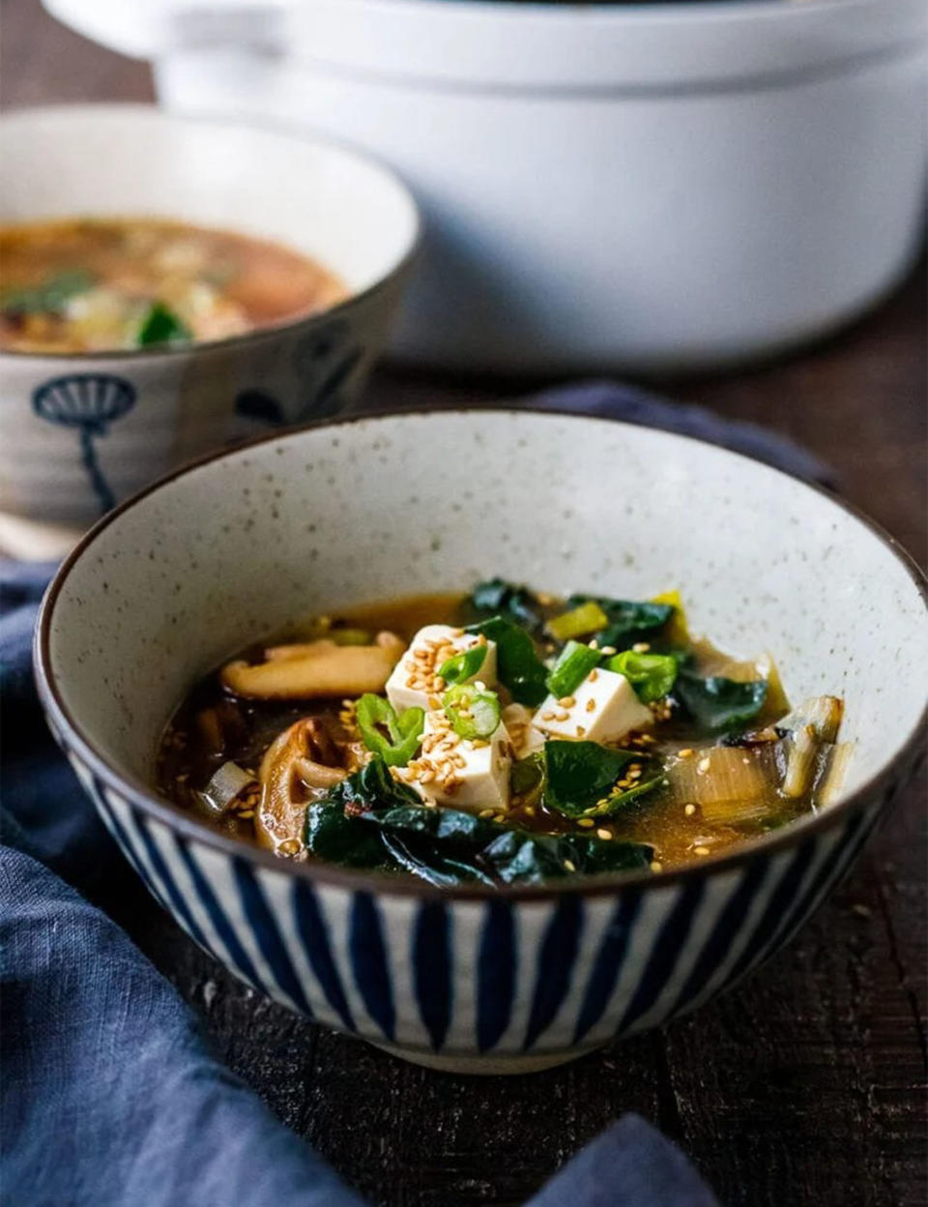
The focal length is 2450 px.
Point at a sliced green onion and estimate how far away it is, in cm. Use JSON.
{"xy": [393, 725], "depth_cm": 44.6}
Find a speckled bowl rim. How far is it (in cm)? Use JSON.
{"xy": [419, 887], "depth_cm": 36.5}
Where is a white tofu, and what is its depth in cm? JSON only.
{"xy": [595, 711], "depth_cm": 44.7}
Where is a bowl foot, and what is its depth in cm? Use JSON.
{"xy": [484, 1062], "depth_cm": 42.3}
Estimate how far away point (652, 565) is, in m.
0.503
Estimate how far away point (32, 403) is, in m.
0.551
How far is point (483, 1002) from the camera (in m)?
0.382
